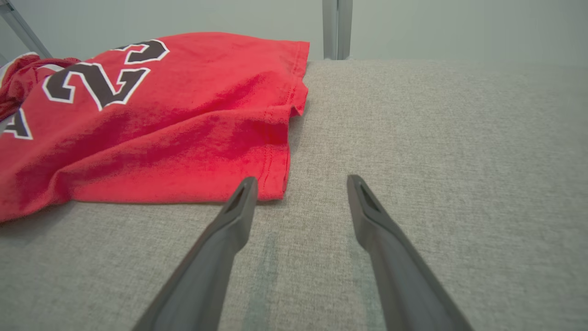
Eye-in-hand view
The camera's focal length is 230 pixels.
does the spot at (52, 253) sit closer to the lens than the spot at (467, 275) does
A) No
B) Yes
A
Assess if the spot at (535, 97) is at a larger distance from the camera than the spot at (89, 261).
A) No
B) Yes
B
What's the camera depth reading for the spot at (442, 23)?
A) 474 mm
B) 1979 mm
C) 968 mm
D) 4044 mm
A
What depth does the camera see the spot at (302, 214) at?
A) 140 mm
B) 82 mm
A
What's the distance from my viewpoint to the spot at (240, 264)?
A) 124 mm
B) 66 mm
A
